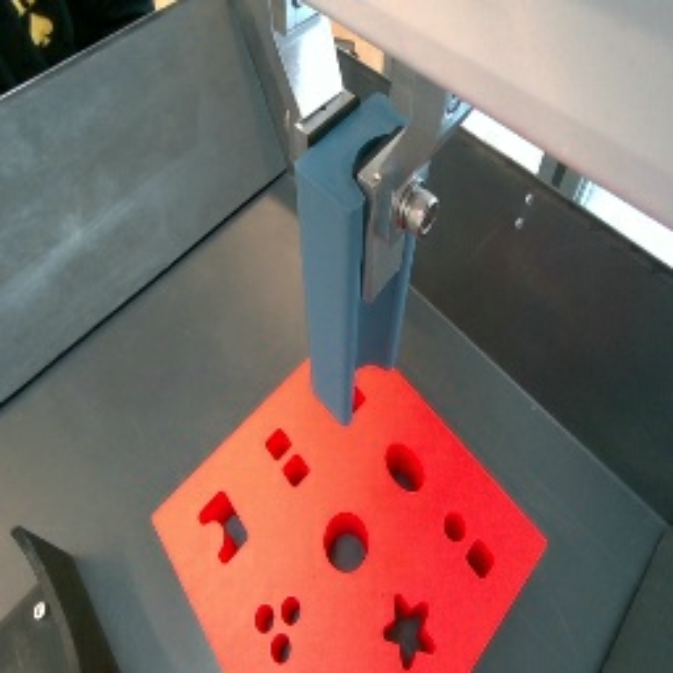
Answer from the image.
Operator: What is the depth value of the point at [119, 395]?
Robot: 452 millimeters from the camera.
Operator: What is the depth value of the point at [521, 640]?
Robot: 335 millimeters from the camera.
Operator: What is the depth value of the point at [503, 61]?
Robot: 67 millimeters from the camera.
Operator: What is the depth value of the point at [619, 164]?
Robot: 61 millimeters from the camera.
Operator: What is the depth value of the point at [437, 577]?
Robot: 313 millimeters from the camera.
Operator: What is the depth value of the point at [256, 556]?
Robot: 326 millimeters from the camera.
